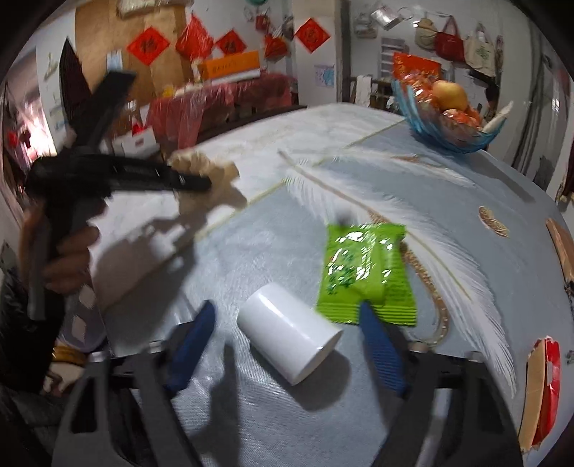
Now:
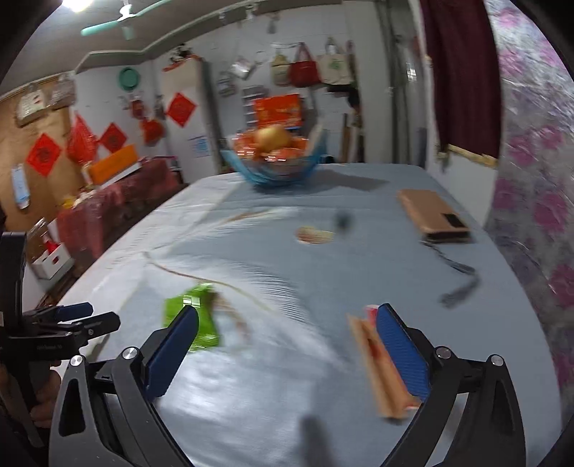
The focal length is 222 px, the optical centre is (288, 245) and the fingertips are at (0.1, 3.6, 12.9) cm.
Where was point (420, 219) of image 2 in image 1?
[568, 263]
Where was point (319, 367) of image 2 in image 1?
[503, 385]
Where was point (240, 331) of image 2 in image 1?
[436, 309]
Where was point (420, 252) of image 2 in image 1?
[563, 296]
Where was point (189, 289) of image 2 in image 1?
[365, 223]
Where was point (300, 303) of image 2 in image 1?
[493, 300]
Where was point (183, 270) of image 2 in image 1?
[349, 193]
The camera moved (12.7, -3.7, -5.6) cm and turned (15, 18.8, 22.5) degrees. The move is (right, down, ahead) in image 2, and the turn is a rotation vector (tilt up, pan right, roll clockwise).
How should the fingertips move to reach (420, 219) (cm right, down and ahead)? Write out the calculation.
Same point in image 1: (568, 263)
Lens distortion: too large to triangulate
Depth by eye ≈ 28.2 cm
Right of the camera ≈ 19.3 cm
Down from the camera ≈ -3.8 cm
From the fingertips = (right, down, depth) − fingertips = (19.3, -3.8, 28.2) − (0.1, 3.6, 12.9) = (19.2, -7.4, 15.3) cm
Between the fingers? no
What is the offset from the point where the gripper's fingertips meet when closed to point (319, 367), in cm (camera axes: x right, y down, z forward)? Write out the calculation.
Same point in image 1: (503, 385)
Lens distortion: too large to triangulate
Depth by eye ≈ 15.9 cm
Right of the camera ≈ 2.5 cm
Down from the camera ≈ 9.9 cm
From the fingertips = (right, down, depth) − fingertips = (2.5, 9.9, 15.9) − (0.1, 3.6, 12.9) = (2.4, 6.3, 3.0) cm
Between the fingers? no
